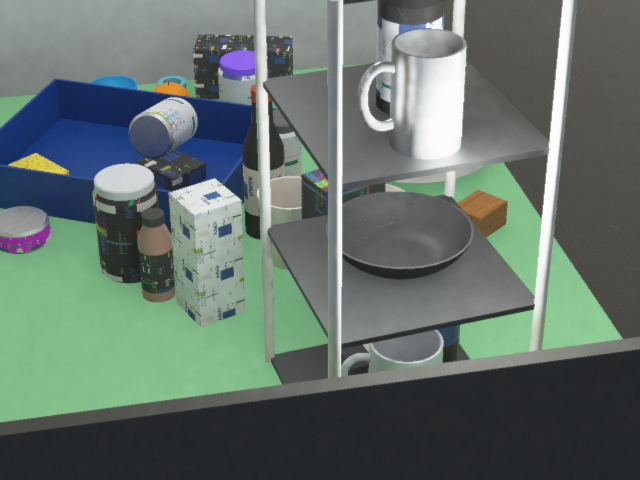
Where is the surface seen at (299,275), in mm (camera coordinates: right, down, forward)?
(-23, 40, 1546)

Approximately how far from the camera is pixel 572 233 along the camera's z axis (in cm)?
329.4

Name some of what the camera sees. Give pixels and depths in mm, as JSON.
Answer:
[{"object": "box", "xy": [208, 251], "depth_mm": 1751}, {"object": "can", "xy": [23, 229], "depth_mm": 1951}]

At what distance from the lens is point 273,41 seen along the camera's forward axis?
236.3 centimetres

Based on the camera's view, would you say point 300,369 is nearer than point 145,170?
Yes

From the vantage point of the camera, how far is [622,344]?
1395mm

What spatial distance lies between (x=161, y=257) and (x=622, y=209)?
184.6 centimetres

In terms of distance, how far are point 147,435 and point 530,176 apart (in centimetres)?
235.8

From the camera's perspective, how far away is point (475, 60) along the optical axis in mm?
4145

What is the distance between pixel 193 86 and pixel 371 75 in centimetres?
112.9

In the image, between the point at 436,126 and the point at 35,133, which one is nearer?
the point at 436,126

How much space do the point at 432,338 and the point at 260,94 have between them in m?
0.358

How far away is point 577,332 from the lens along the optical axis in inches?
70.54

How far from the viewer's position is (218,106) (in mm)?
2212

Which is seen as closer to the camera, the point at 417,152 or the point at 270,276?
the point at 417,152

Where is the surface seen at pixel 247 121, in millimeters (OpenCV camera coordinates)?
(-118, -193, 2210)

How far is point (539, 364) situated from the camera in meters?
1.371

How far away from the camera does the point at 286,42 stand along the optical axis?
7.740 feet
